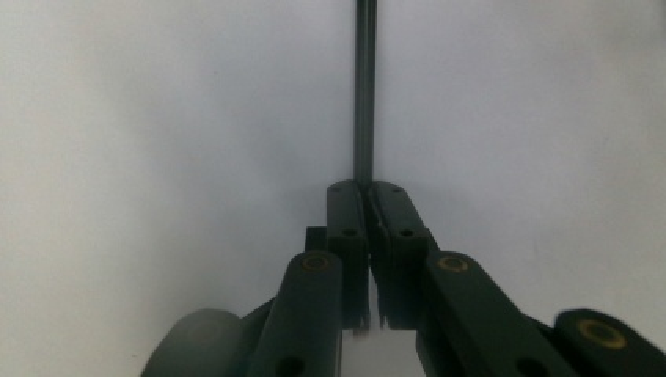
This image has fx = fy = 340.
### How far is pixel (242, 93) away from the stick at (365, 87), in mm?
37 millimeters

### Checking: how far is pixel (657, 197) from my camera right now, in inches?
4.1 inches

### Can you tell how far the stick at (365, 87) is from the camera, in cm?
10.1 centimeters

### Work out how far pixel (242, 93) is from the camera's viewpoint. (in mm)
104 millimeters

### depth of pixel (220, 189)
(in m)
0.109 meters

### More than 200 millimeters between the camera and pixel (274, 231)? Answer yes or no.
no

